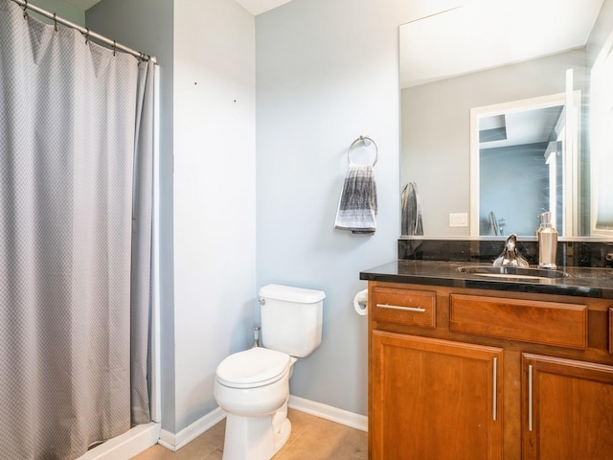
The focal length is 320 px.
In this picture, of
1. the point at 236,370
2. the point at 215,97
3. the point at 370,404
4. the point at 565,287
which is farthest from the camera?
the point at 215,97

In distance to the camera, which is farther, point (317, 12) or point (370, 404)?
point (317, 12)

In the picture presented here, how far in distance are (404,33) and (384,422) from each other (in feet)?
5.89

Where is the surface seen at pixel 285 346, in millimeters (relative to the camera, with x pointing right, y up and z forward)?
(-114, -642, 1785)

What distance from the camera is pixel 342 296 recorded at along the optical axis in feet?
6.08

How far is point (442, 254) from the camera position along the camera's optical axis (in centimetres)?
161

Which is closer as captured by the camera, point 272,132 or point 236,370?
point 236,370

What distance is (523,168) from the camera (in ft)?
4.80

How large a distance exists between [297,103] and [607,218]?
1.62 meters

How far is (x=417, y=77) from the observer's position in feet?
5.48

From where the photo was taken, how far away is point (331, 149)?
6.15 feet

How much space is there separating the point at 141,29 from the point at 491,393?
230cm

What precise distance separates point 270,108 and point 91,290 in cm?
143

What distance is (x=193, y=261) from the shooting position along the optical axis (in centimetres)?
172

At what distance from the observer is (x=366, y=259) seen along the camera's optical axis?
1779 millimetres

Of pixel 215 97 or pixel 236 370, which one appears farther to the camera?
pixel 215 97

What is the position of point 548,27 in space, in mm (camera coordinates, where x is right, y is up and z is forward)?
(1055, 884, 1412)

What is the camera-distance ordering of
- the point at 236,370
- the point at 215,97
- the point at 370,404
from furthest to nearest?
the point at 215,97 > the point at 236,370 > the point at 370,404

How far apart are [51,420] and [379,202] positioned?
1761 millimetres

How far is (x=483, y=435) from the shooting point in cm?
104

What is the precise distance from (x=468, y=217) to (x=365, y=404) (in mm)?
1143

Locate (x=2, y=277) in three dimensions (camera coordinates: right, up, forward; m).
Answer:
(-1.10, -0.17, 1.17)

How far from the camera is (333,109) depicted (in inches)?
73.5
